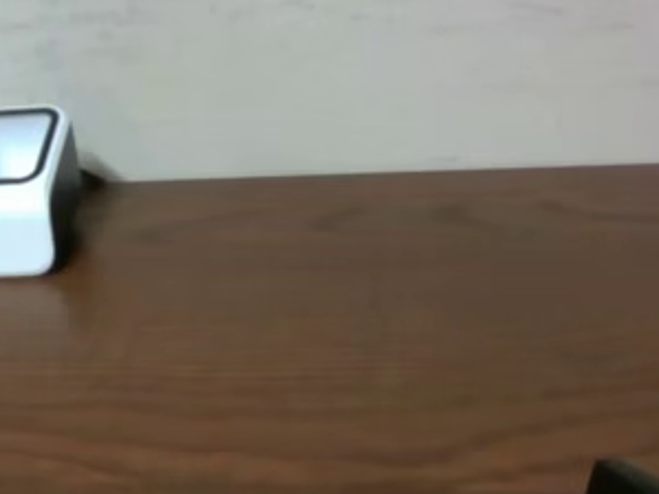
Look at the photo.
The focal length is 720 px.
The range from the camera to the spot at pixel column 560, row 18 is 22.2 inches.
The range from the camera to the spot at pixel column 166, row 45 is 21.5 inches.
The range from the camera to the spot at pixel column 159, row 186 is 23.9 inches.
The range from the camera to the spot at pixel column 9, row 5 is 20.6 inches.
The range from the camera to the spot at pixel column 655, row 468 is 13.1 inches.
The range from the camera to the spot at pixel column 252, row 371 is 15.1 inches.
